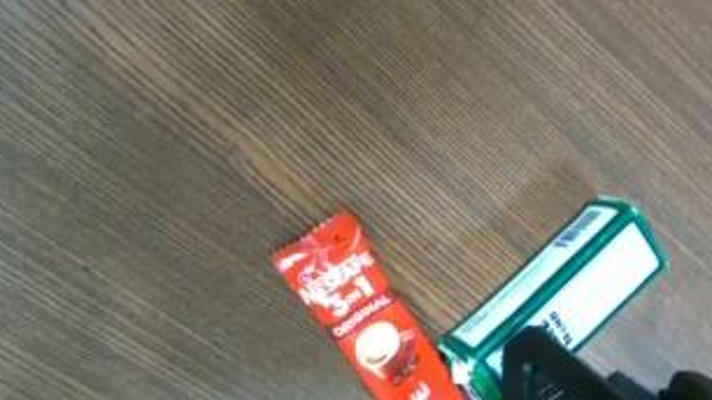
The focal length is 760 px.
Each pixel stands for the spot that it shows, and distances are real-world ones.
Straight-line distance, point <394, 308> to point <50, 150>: 14.3cm.
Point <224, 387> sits 28.3cm from the camera.
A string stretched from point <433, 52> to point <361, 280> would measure 9.4cm.
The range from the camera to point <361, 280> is 29.7cm.
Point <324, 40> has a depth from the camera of 28.3cm.
